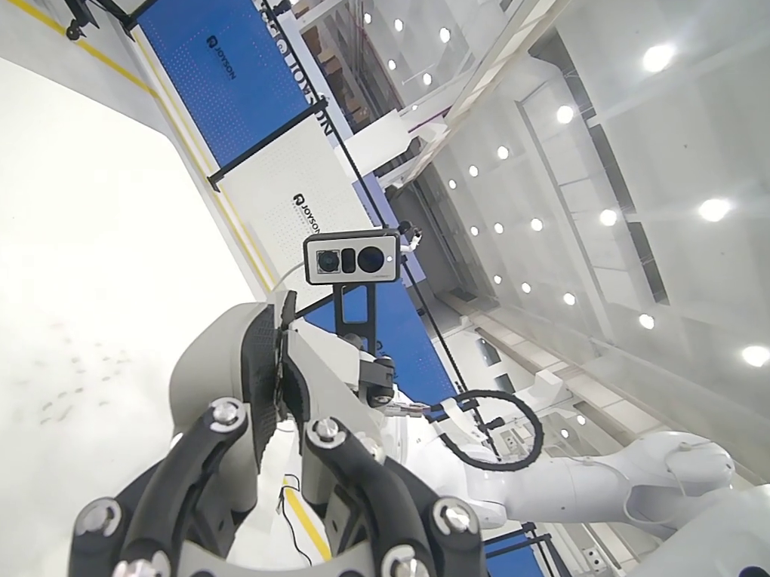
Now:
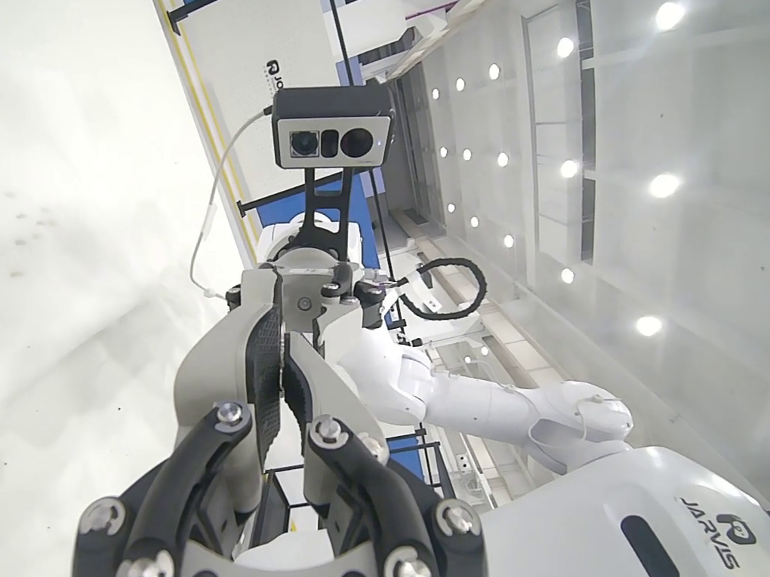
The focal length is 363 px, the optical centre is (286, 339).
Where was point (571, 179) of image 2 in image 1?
[614, 227]
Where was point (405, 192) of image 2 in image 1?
[446, 274]
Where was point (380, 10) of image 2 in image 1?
[384, 132]
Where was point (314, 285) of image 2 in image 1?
hidden
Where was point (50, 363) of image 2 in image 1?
[128, 473]
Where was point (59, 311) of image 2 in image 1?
[135, 428]
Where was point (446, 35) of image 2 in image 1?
[448, 135]
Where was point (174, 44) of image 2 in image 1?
[215, 199]
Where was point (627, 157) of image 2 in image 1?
[664, 192]
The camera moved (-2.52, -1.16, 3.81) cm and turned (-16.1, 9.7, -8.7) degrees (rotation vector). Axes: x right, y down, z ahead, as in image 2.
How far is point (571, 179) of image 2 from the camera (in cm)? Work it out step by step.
In image 1: (614, 227)
Lens distortion: too large to triangulate
Estimated depth ≈ 425.8 cm
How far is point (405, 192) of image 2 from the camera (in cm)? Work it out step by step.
In image 1: (446, 274)
Lens distortion: small
Corrected for the turn = (446, 274) rotated by (16.1, -9.7, 8.7) degrees = (403, 190)
Shift in x = 403 - 405 = -2 px, too small to triangulate
Estimated depth ≈ 688.2 cm
